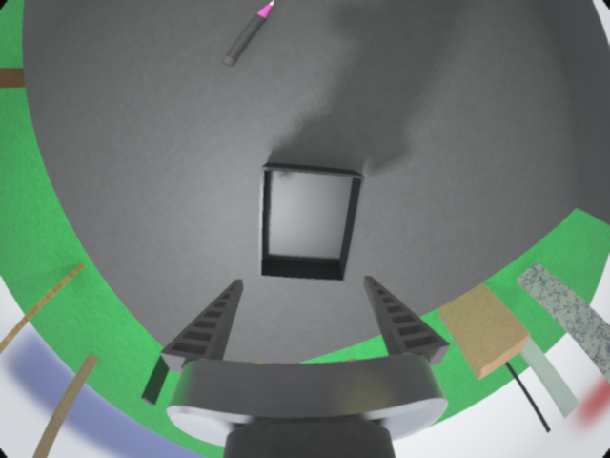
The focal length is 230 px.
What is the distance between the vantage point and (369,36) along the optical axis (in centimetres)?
21.0

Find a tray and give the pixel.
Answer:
(307,221)

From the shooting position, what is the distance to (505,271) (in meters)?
1.235

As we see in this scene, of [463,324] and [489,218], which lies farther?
[463,324]

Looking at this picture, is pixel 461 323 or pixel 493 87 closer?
pixel 493 87

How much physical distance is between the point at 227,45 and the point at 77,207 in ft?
1.206

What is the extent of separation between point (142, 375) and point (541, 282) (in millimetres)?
3604

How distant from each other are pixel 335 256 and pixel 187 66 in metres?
0.322

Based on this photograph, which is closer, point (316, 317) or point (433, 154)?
point (433, 154)

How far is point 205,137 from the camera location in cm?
25.4

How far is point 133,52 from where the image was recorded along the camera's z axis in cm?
19.4

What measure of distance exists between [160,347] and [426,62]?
81.09 inches

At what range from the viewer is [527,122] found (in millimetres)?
243

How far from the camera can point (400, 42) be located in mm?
211

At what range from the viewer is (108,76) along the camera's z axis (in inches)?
7.93

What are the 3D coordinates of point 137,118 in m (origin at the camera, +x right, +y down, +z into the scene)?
(-0.227, -0.149, 0.234)

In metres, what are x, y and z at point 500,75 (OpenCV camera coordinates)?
(0.308, -0.241, 0.216)

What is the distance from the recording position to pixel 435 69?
22.4cm

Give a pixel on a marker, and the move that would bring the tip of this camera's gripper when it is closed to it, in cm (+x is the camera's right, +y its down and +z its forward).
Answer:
(246, 36), offset (-6.6, -25.5, 4.1)
